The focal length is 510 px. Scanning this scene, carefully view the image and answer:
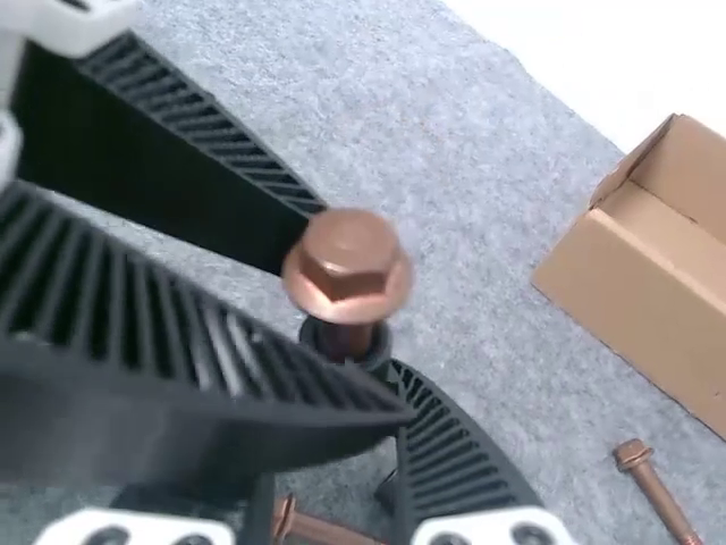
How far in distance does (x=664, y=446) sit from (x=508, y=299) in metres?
0.116

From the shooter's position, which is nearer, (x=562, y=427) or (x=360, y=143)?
(x=562, y=427)

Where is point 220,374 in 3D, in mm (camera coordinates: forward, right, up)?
(66, -20, -13)

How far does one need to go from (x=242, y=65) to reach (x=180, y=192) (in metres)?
0.332

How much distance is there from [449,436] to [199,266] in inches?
8.10

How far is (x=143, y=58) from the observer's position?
0.090 meters

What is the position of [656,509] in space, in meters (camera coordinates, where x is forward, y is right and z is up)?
(0.257, 0.142, -0.119)

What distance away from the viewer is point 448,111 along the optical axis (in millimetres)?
424

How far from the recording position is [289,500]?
0.204 metres

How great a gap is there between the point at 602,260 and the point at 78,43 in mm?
277

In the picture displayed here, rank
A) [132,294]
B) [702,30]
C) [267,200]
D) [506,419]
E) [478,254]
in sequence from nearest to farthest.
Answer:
[132,294] → [267,200] → [506,419] → [478,254] → [702,30]

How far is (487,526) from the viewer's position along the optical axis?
0.243 ft

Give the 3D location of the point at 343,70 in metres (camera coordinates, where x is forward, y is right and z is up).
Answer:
(0.416, -0.025, 0.164)

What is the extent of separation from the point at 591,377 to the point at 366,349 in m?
0.244

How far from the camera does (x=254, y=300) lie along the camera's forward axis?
0.267 metres

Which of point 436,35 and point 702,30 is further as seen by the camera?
point 436,35

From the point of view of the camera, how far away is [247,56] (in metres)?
0.392

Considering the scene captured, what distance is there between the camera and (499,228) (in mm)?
354

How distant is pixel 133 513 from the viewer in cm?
7.3

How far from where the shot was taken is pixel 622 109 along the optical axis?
0.463 metres

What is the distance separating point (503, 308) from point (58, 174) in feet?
0.872

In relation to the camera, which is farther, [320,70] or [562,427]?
[320,70]

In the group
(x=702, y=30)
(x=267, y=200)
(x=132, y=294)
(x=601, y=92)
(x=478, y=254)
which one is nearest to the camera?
(x=132, y=294)
